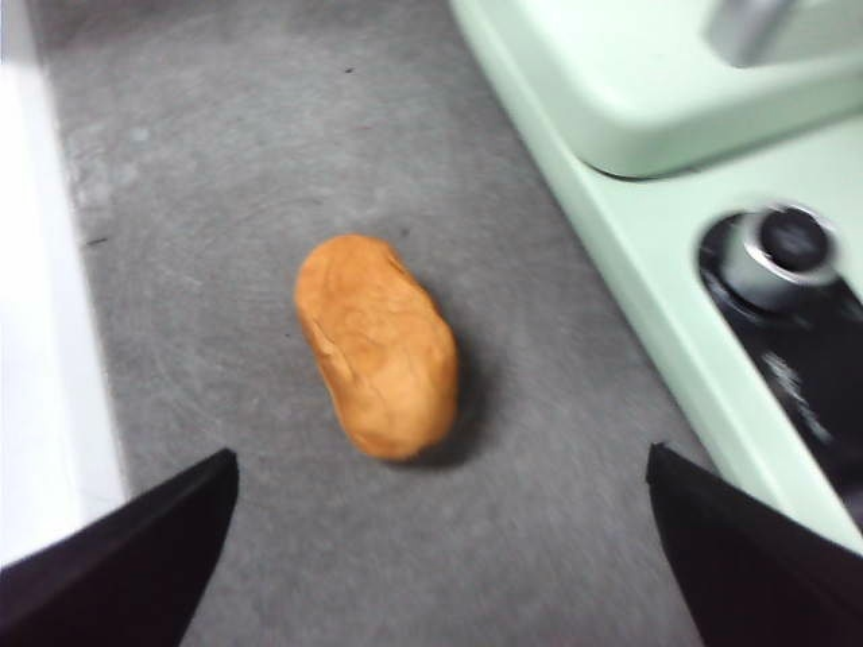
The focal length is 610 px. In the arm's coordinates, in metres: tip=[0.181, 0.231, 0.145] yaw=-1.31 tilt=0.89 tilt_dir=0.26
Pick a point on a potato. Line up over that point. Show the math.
Potato: at (379, 345)
Spot straight below the gripper: (443, 559)
Gap right in the picture: about -0.023 m
Gap up in the picture: about 0.064 m
Picture right, in the arm's axes = (cos(yaw), sin(yaw)) = (cos(-1.31), sin(-1.31)) = (0.258, -0.966)
Picture up, in the arm's axes = (-sin(yaw), cos(yaw)) = (0.966, 0.258)
Move = gap right * picture right + gap up * picture up = -0.023 * (0.258, -0.966) + 0.064 * (0.966, 0.258) = (0.056, 0.039) m
Goal = tip + move = (0.181, 0.231) + (0.056, 0.039) = (0.237, 0.270) m
Length of the move = sqrt(0.056^2 + 0.039^2) = 0.068 m
Lined up before moving (within 0.02 m)? 0.068 >= 0.02, so no
